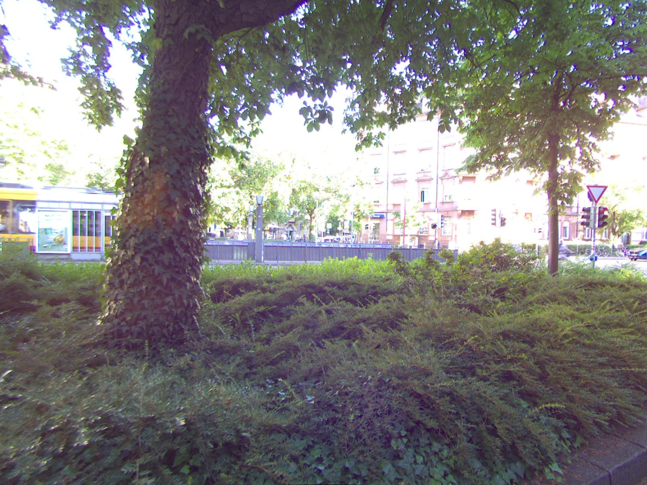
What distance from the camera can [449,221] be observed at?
149 feet

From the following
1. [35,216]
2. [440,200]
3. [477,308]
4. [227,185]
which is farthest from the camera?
[440,200]

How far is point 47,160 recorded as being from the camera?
3732 cm

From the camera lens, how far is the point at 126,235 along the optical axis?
3.29 metres

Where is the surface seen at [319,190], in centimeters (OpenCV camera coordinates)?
(-36, -442, 3558)

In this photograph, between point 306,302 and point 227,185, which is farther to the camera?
point 227,185

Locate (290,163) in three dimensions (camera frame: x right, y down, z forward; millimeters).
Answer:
(-3053, -7031, 36785)

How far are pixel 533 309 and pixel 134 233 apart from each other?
4.38 meters

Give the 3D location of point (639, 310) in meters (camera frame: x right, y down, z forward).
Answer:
(3.99, 0.83, 5.01)

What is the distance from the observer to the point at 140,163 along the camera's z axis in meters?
3.38

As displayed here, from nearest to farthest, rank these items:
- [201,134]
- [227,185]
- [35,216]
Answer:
1. [201,134]
2. [35,216]
3. [227,185]

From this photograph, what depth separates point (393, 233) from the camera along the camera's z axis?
50669mm

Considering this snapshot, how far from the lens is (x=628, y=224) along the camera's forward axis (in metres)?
42.6

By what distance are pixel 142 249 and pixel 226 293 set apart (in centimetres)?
251

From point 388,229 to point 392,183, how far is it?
564 cm

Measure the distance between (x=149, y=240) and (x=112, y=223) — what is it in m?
0.37

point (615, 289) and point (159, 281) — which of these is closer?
point (159, 281)

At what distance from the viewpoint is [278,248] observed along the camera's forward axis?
19.9 meters

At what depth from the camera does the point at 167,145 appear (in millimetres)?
3384

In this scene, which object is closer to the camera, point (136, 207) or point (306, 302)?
point (136, 207)

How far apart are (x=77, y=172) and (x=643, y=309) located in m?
38.3

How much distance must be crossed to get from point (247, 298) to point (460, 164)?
9.43 meters

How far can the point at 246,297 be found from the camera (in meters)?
4.72
